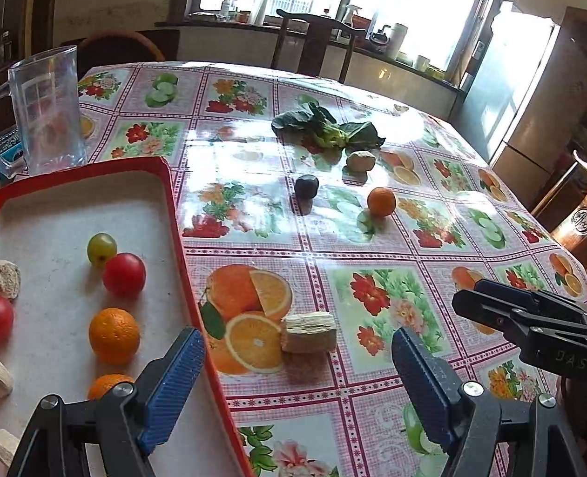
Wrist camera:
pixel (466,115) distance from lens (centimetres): 147.6
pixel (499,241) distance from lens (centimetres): 35.3
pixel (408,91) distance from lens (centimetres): 153.0
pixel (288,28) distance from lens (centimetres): 122.8
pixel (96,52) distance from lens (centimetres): 110.1
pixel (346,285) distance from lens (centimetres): 23.8
